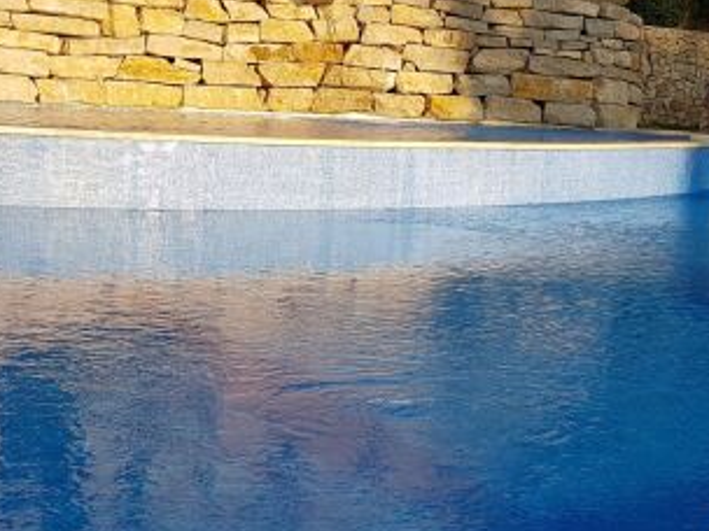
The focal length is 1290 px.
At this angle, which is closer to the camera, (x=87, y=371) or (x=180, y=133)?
(x=87, y=371)

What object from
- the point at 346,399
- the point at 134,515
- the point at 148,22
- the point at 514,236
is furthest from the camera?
the point at 148,22

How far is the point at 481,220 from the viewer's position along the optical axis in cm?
1437

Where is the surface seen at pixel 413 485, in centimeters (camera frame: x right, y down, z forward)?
(26, 94, 551)

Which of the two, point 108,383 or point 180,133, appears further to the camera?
point 180,133

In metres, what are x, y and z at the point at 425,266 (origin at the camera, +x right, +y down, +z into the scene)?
(0.61, 0.01, 10.94)

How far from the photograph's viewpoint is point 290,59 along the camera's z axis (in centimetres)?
2088

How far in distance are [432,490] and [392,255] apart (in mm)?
6090

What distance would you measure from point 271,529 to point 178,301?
4.28 meters

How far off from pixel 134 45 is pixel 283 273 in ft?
35.3

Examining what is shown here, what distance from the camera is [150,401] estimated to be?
6.58m

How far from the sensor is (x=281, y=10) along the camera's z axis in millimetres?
20843

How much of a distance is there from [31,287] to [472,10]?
14130 millimetres

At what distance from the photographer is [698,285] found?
414 inches

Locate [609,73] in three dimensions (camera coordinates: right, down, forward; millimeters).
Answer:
(4599, -3467, 22972)

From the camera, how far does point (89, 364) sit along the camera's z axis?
7.26 metres

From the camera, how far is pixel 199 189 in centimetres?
1380

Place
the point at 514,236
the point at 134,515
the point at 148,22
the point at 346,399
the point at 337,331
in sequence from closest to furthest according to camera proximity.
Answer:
the point at 134,515 → the point at 346,399 → the point at 337,331 → the point at 514,236 → the point at 148,22

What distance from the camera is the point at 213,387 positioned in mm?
6884

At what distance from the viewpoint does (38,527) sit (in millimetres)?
4907

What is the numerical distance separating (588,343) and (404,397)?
1.86m

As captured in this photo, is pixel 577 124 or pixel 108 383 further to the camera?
pixel 577 124

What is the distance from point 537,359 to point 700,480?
7.01 feet
